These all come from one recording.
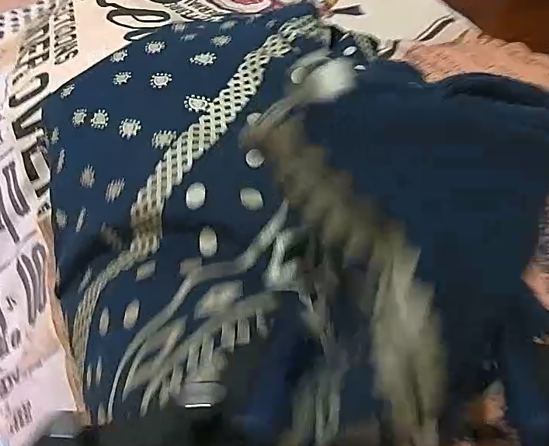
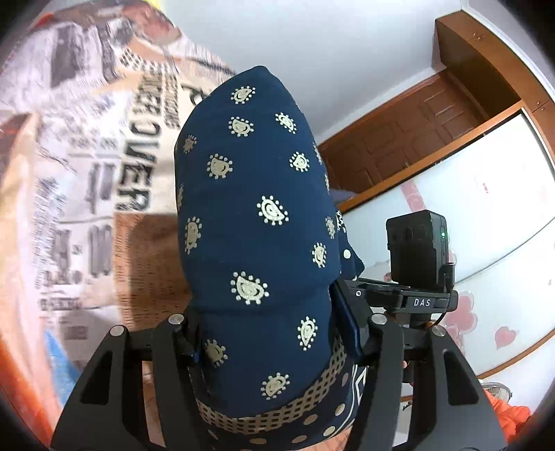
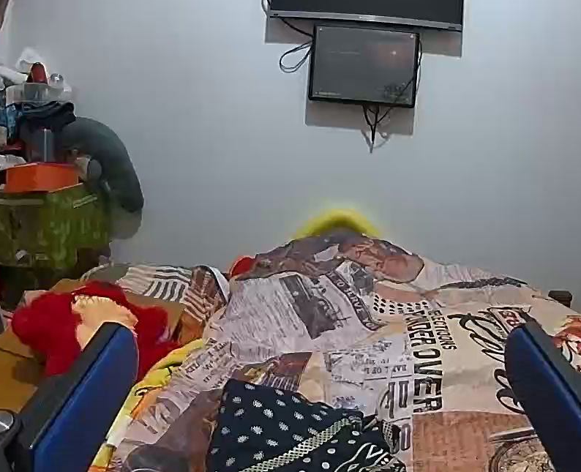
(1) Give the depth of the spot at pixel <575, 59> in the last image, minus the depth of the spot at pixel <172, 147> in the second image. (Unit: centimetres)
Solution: 124.0
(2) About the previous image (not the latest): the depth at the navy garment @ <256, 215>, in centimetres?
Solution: 8.0
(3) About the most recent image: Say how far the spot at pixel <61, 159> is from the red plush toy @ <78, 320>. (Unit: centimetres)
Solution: 111.1
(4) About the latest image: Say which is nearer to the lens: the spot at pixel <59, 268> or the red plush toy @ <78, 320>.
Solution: red plush toy @ <78, 320>
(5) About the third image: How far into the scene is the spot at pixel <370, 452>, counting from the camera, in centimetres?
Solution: 42.7
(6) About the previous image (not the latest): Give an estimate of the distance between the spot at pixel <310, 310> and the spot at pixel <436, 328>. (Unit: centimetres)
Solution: 5.8
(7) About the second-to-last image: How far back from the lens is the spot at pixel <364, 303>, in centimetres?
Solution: 8.7
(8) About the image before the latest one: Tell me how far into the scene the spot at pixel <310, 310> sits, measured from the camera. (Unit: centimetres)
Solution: 7.9
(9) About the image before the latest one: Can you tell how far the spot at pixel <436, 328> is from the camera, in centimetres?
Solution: 6.4
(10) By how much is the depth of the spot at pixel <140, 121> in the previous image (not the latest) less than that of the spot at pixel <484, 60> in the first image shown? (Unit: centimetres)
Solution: 11.4
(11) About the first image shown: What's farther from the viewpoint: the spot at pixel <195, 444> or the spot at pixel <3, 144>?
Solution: spot at pixel <3, 144>
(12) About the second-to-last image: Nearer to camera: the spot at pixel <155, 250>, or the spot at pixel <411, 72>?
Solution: spot at pixel <155, 250>
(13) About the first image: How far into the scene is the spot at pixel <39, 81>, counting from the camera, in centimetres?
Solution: 37.2
